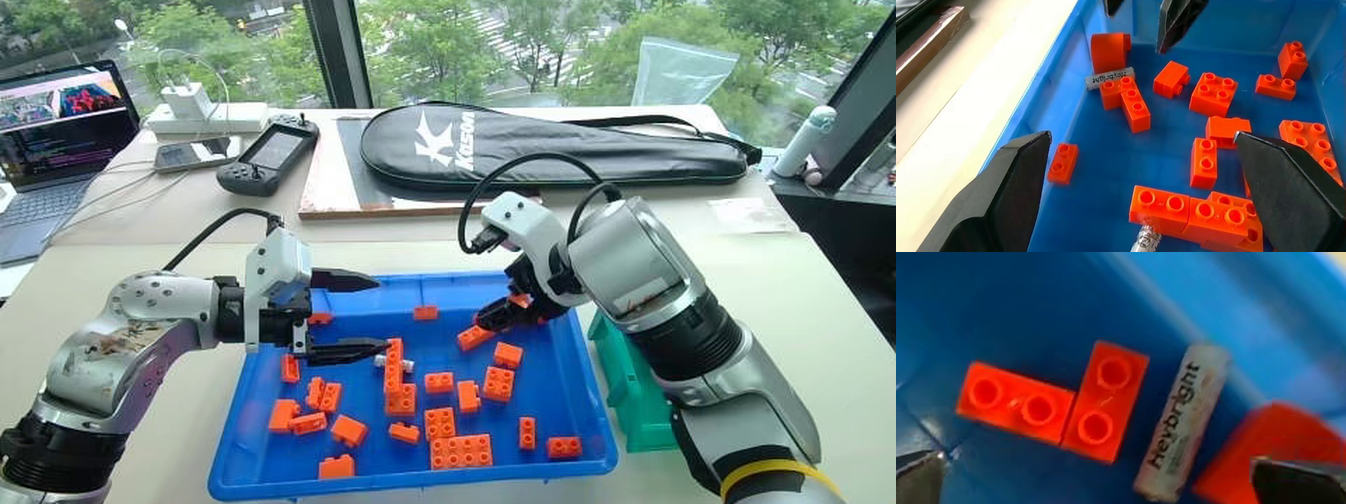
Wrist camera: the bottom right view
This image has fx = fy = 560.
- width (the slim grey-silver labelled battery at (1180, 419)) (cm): 1.3
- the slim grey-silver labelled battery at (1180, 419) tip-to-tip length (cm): 4.8
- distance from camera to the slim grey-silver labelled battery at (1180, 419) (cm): 16.1
